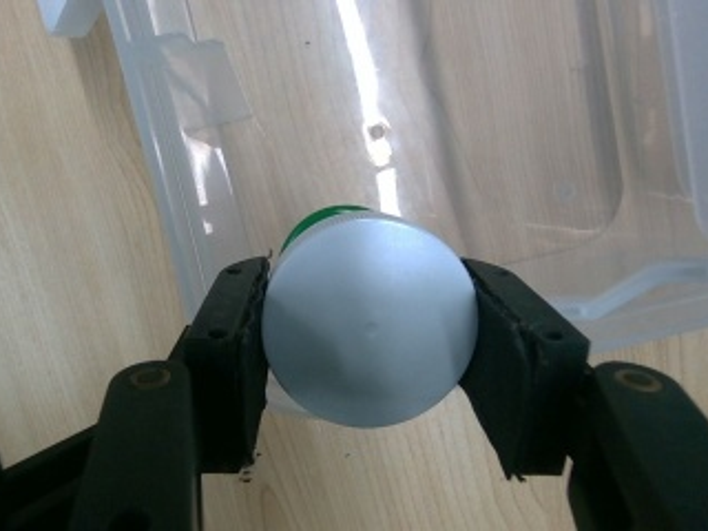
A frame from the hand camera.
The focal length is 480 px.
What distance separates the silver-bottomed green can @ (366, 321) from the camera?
I'd say 8.7 cm.
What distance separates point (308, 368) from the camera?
I'd say 8.8 cm.
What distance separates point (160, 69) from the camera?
I'd say 20.2 cm.
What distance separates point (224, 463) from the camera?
I'd say 7.6 cm.
